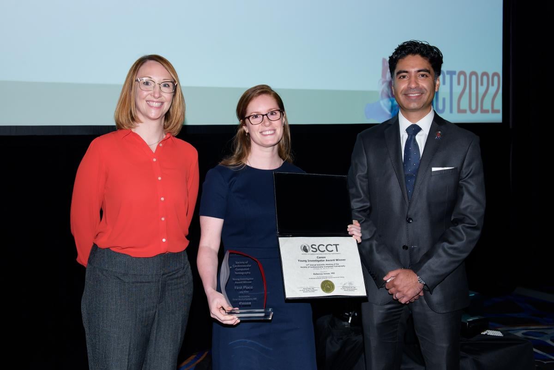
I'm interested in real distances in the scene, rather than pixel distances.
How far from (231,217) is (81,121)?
154 cm

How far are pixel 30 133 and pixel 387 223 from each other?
6.77 ft

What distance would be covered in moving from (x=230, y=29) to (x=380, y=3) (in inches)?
50.5

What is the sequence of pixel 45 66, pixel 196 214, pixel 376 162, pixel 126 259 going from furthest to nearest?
pixel 196 214 → pixel 45 66 → pixel 376 162 → pixel 126 259

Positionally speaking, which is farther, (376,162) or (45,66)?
(45,66)

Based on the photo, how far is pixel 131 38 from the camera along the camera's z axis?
3.04 meters

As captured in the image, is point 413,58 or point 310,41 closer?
point 413,58

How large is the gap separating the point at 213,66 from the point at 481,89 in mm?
2556

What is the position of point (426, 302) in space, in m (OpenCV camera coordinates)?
(0.62, 0.49, 2.11)

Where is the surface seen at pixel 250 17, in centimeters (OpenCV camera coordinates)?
(-18, -113, 343)

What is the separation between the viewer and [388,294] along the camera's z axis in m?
2.12

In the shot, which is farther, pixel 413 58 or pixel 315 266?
pixel 413 58

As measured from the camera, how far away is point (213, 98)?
3373mm

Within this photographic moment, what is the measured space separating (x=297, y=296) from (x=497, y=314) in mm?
3450

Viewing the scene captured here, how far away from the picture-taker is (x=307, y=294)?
1788mm

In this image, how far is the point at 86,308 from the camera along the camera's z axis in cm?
182

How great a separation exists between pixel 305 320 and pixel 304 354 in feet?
0.40

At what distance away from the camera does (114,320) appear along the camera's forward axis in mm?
1758

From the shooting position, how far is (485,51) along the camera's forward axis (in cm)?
454

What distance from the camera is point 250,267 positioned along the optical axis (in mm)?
1837

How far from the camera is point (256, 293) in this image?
178 centimetres

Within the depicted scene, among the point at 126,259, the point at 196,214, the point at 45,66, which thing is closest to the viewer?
the point at 126,259

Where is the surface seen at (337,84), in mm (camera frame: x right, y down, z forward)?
(449, -747, 3779)
